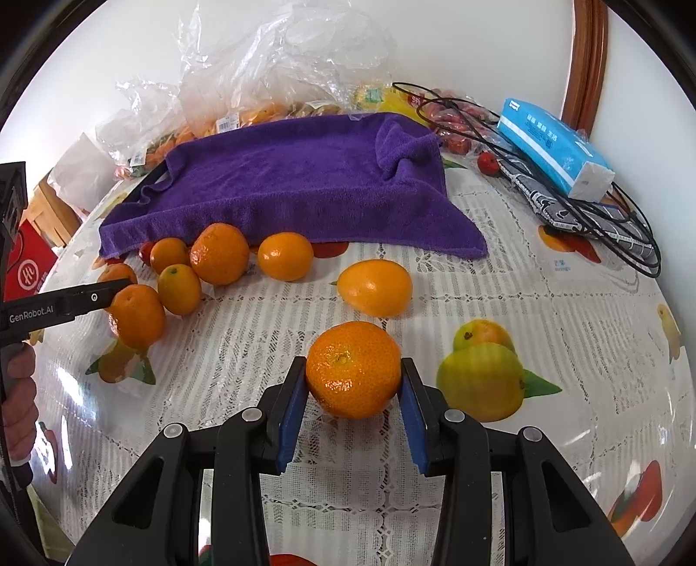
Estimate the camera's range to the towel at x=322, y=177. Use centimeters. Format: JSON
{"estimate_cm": 25}

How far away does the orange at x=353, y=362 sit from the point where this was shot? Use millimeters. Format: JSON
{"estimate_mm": 94}

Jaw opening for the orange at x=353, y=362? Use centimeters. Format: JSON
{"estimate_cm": 4}

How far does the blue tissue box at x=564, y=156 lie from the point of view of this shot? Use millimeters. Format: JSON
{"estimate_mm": 191}

